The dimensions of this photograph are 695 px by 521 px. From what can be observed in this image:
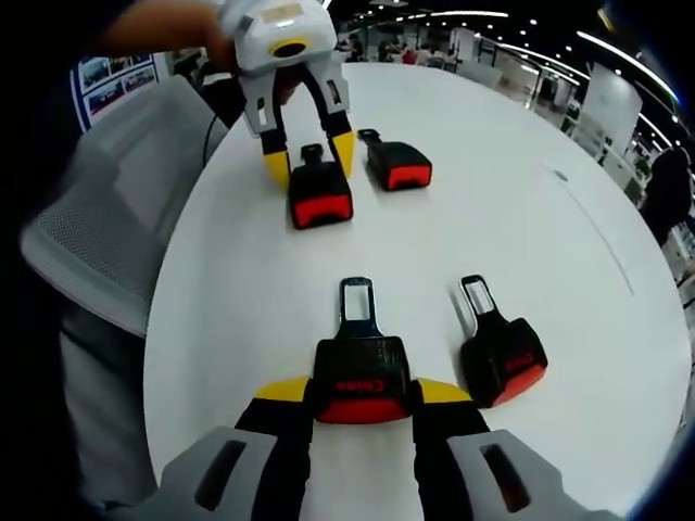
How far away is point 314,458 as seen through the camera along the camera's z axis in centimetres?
10.0

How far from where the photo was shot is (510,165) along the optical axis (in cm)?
27.2

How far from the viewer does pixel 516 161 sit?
284 mm

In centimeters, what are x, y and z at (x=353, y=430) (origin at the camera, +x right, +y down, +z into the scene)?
(-0.1, 9.5, 11.1)

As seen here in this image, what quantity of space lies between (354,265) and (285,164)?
116 millimetres

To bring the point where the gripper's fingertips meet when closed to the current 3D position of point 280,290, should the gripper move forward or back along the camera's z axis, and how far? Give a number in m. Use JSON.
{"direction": "forward", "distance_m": 0.038}

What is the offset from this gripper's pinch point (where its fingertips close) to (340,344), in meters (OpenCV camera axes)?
(-0.011, -0.022, -0.008)

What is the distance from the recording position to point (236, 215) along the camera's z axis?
21.1 cm

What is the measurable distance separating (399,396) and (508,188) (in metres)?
0.280

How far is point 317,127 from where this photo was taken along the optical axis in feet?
1.061

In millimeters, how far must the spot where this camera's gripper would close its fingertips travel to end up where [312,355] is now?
34

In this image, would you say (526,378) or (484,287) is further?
(484,287)

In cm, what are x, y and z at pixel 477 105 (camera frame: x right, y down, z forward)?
(35.5, -47.1, 47.2)

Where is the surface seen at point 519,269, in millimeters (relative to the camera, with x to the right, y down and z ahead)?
(148, 1, 169)

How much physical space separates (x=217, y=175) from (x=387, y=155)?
0.747 feet

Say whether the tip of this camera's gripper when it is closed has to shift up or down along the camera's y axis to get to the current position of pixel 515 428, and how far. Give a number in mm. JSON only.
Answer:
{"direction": "down", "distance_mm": 48}

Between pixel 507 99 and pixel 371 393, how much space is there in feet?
3.991

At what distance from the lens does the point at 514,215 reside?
20.8 cm

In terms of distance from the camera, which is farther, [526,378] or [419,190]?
[419,190]

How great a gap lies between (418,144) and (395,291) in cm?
23.5

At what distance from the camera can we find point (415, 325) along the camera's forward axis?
5.80 inches

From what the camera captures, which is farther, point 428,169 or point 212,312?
point 428,169

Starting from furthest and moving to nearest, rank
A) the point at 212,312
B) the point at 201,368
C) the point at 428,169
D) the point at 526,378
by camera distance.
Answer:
the point at 428,169, the point at 212,312, the point at 201,368, the point at 526,378

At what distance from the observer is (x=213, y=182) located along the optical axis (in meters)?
0.251

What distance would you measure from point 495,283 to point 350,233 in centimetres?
12.9

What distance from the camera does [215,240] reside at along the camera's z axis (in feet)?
0.634

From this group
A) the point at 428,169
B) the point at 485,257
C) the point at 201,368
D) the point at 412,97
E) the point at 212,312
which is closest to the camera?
the point at 201,368
